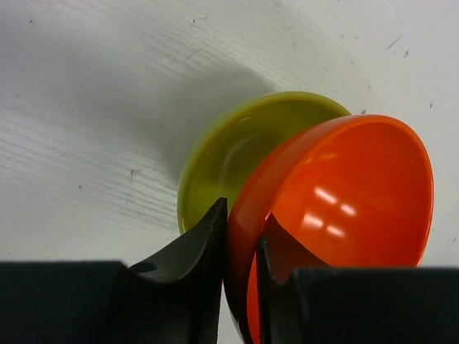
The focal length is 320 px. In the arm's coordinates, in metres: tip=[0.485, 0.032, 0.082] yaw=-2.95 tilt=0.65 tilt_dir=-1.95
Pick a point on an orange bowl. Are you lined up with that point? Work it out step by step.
Orange bowl: at (347, 185)
Going straight down, the gripper lands at: (205, 179)
Gap right in the picture ~ 0.071 m
Gap up in the picture ~ 0.004 m
Picture right, in the arm's axes = (cos(yaw), sin(yaw)) = (cos(-2.95), sin(-2.95)) = (-0.982, -0.190)
Picture up, in the arm's axes = (-sin(yaw), cos(yaw)) = (0.190, -0.982)
Move = gap right * picture right + gap up * picture up = 0.071 * (-0.982, -0.190) + 0.004 * (0.190, -0.982) = (-0.069, -0.017) m
Goal = tip + move = (0.485, 0.032) + (-0.069, -0.017) = (0.416, 0.015) m
Distance to move = sqrt((-0.069)**2 + (-0.017)**2) = 0.071 m
Lined up (within 0.02 m)? 0.071 >= 0.02, so no
